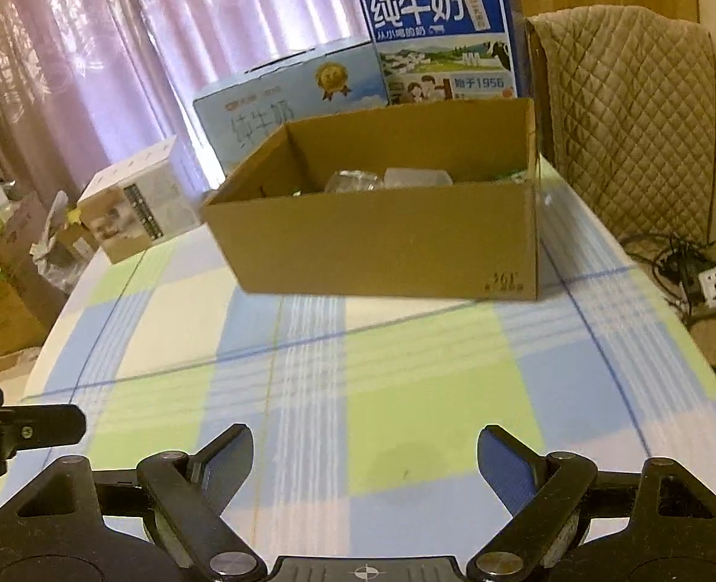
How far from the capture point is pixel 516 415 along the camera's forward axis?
0.327 meters

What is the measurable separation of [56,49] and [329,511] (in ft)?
5.981

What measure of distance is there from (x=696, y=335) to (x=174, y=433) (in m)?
0.849

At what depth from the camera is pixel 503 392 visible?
0.347 m

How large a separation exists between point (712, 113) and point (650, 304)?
2.151 ft

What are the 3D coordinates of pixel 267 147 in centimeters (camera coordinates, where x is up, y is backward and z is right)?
(18.9, -56.7, -11.8)

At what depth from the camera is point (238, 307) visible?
529 millimetres

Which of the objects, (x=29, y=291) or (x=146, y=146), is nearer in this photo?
(x=29, y=291)

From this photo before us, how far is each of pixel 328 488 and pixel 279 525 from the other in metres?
0.048

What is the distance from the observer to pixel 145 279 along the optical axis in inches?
25.44

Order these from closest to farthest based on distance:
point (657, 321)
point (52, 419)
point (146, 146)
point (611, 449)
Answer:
point (52, 419) < point (611, 449) < point (657, 321) < point (146, 146)

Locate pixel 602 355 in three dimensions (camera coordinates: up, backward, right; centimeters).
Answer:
(-5.2, -34.3, 20.7)

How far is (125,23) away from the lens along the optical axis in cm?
123.5

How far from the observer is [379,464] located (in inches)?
12.89

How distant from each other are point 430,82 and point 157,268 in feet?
1.674

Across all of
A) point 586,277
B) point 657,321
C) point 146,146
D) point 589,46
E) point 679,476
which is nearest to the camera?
point 679,476

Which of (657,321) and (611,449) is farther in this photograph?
(657,321)

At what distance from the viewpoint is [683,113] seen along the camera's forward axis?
0.673 metres

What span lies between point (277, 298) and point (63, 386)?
12.82 inches

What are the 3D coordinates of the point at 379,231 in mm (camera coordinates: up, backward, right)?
(54, -411, 20)

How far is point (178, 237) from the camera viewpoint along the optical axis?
28.47 inches

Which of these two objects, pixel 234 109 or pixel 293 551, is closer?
pixel 293 551

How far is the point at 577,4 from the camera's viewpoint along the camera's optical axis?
24.37 inches
